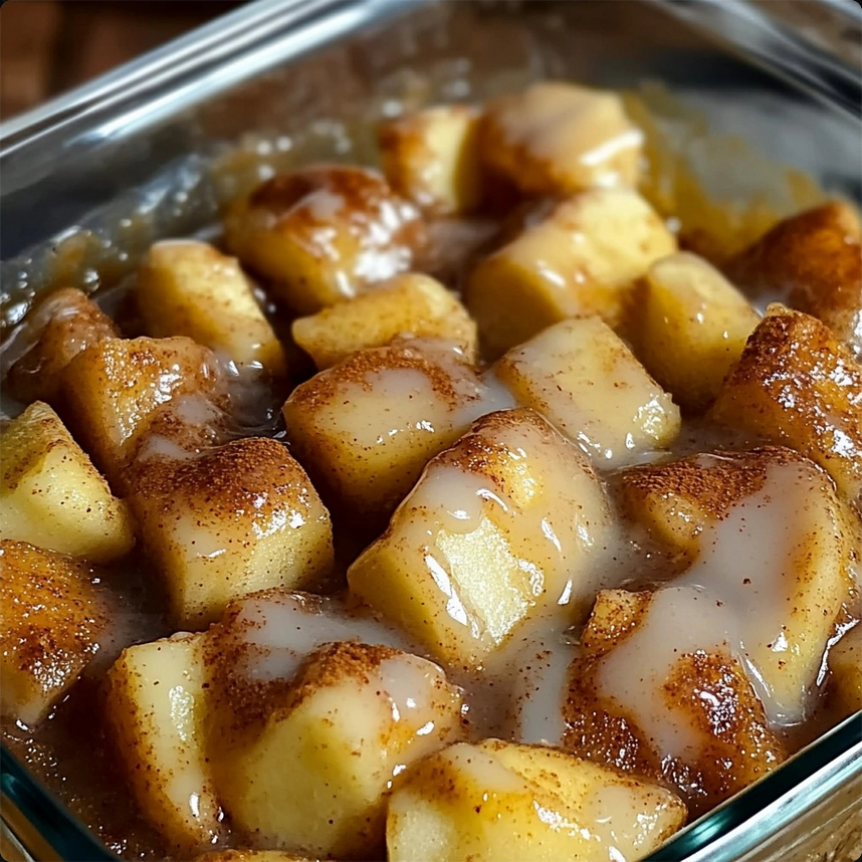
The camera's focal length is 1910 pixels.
the baked apple chunk at column 760, row 557 - width (centimetres) ... 3
camera depth of the baked apple chunk at column 760, row 557 (centimetres) ... 27
